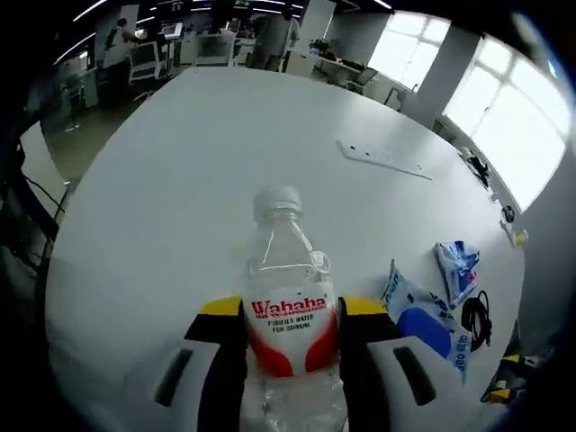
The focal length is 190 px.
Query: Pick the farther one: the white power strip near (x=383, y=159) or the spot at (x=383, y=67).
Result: The spot at (x=383, y=67), by depth.
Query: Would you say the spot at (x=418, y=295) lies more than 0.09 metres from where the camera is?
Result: yep
